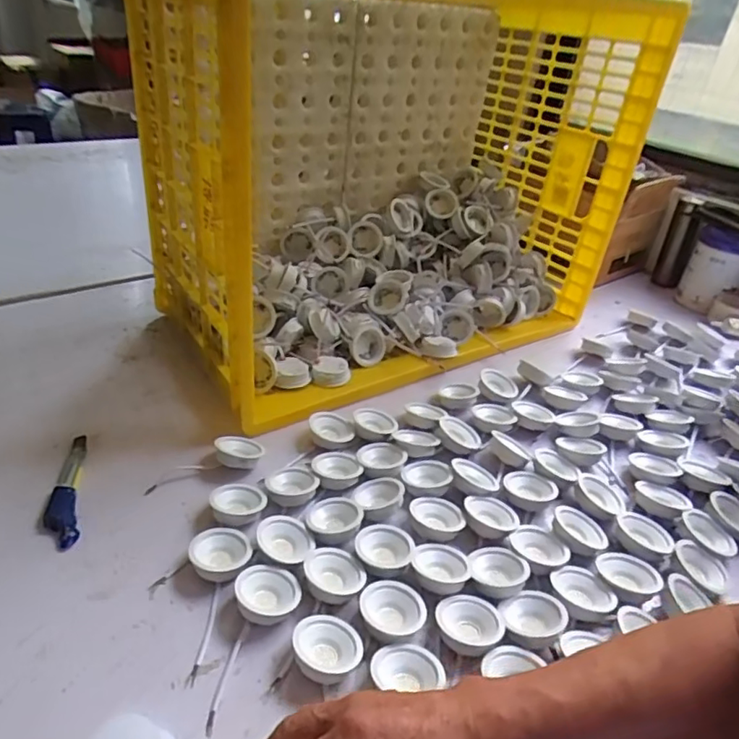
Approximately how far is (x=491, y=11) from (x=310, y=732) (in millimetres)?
1358

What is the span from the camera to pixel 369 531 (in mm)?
718

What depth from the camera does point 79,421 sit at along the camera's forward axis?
85.7 centimetres

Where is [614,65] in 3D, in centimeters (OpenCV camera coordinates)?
(45.8, -57.2, 107.5)

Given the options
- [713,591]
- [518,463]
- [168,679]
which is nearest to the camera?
[168,679]

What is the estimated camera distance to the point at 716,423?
1.032 meters

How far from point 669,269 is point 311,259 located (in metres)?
1.094

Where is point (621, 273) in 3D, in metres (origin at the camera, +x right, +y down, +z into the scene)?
(0.695, -0.267, 1.598)

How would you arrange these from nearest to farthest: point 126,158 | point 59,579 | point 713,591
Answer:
point 59,579, point 713,591, point 126,158

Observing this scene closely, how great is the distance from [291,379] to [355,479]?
0.747ft

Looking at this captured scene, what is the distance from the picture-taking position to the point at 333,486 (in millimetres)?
785

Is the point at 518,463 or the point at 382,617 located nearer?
the point at 382,617

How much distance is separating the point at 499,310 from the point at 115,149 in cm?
165.6

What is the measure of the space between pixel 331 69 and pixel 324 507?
78.7 centimetres

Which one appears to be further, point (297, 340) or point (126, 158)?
point (126, 158)

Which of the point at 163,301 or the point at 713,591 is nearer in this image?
the point at 713,591

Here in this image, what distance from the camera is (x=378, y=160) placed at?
1.226m

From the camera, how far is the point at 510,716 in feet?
1.136

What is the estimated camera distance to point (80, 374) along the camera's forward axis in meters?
0.954

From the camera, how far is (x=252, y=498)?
29.63 inches

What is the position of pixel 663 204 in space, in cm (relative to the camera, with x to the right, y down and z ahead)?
(78.4, -44.2, 154.7)

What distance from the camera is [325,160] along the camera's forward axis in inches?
45.38

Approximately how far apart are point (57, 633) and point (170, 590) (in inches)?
4.67
